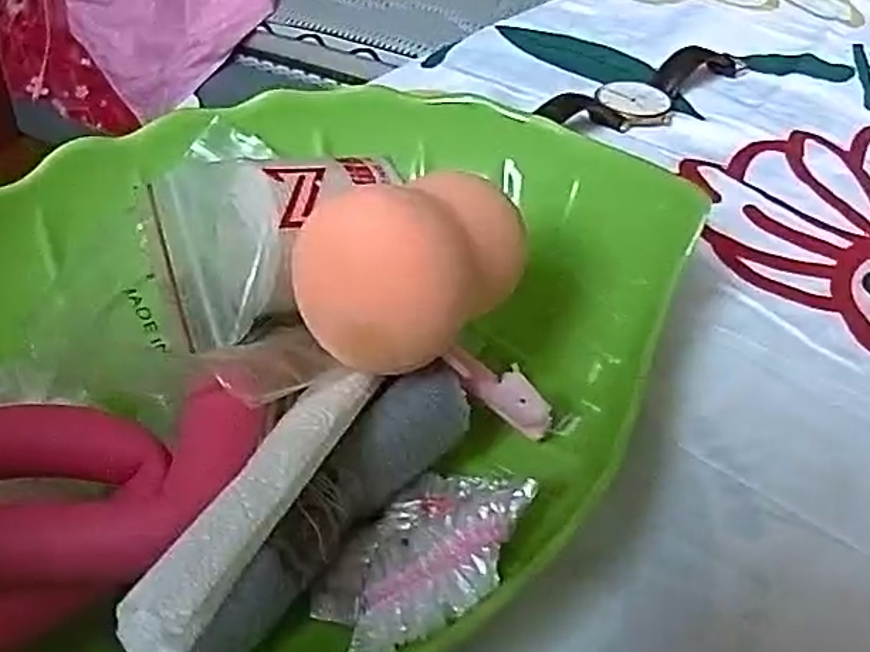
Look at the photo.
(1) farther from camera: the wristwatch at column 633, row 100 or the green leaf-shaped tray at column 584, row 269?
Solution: the wristwatch
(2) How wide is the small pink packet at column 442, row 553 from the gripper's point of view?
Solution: approx. 4.2 cm
